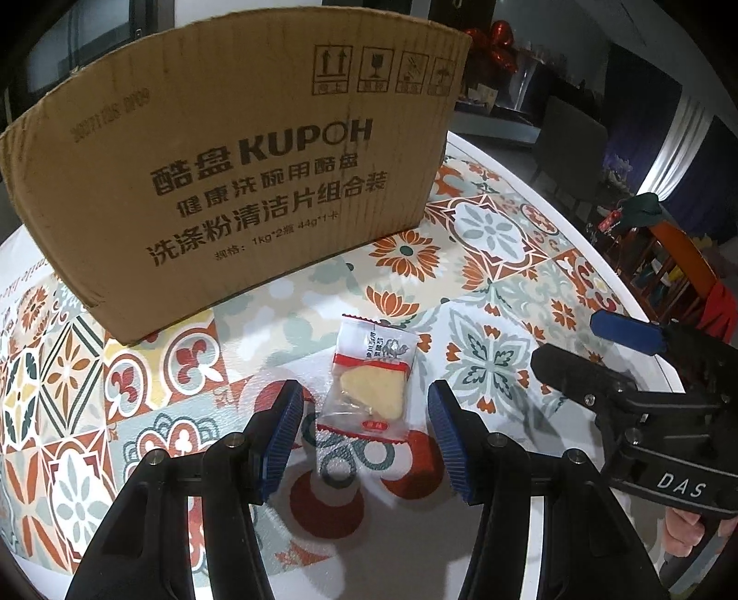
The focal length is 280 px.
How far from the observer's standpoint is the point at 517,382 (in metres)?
0.150

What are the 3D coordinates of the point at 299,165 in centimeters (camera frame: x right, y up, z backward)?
(-3.1, 6.9, -11.7)

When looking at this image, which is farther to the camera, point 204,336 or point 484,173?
point 484,173

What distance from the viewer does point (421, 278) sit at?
18.7cm

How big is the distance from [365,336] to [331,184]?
0.082 meters

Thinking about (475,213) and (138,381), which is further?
(475,213)

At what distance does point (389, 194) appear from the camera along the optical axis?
0.167 meters

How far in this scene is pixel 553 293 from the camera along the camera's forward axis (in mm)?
196

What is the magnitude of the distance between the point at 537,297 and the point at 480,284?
0.173ft

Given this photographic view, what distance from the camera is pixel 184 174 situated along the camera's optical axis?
87 millimetres

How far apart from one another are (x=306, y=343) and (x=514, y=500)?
126 millimetres

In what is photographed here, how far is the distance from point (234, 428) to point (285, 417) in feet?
0.162

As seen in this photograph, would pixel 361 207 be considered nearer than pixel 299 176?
No

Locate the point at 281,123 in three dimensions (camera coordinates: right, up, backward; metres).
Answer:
(-0.035, 0.078, -0.094)

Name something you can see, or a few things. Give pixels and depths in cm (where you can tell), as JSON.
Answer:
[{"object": "small clear snack packet", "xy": [371, 383]}, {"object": "brown cardboard box", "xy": [240, 176], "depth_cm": 10.4}]

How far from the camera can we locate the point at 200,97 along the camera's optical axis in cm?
6.6

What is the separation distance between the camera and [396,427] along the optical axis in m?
0.127

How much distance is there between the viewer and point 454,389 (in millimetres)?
146
